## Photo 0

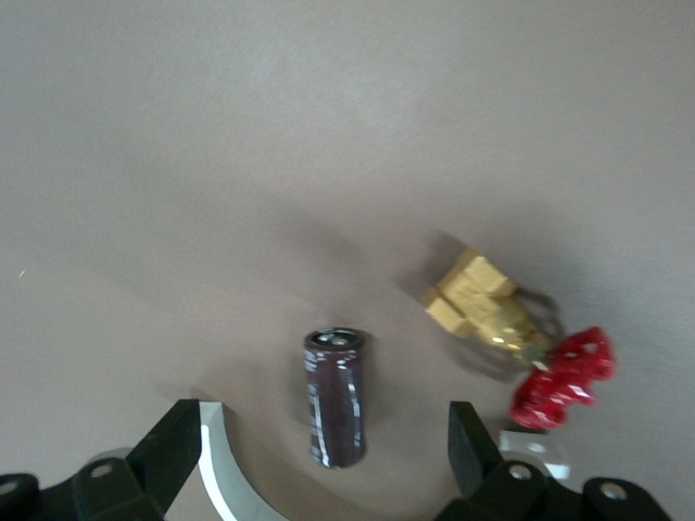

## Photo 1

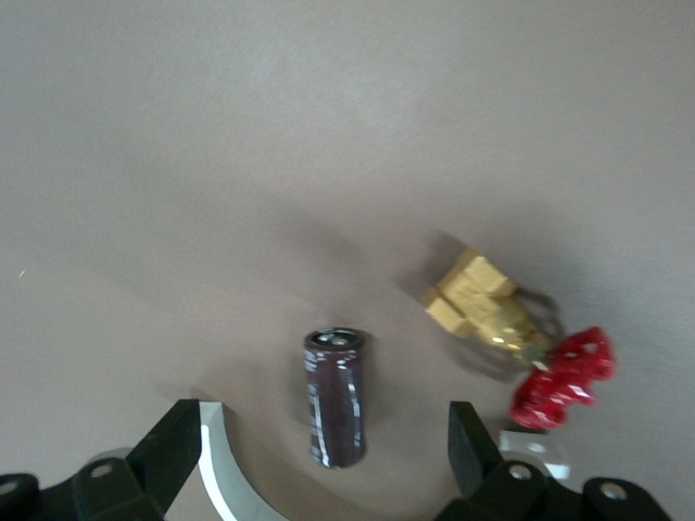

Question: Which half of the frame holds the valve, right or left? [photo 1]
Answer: right

